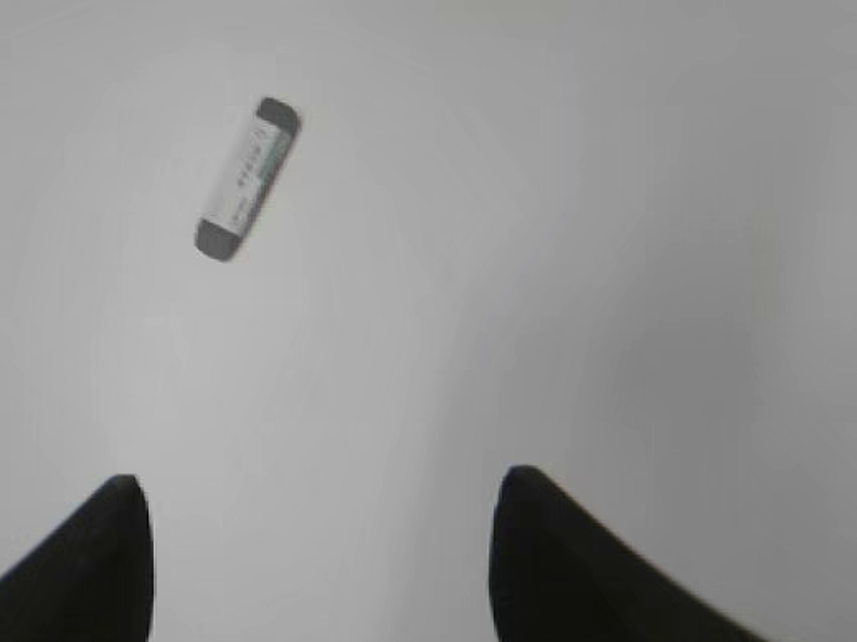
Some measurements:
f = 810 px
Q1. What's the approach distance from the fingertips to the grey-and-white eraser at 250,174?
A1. 214 mm

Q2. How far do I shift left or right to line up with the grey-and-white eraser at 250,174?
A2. 24 mm to the left

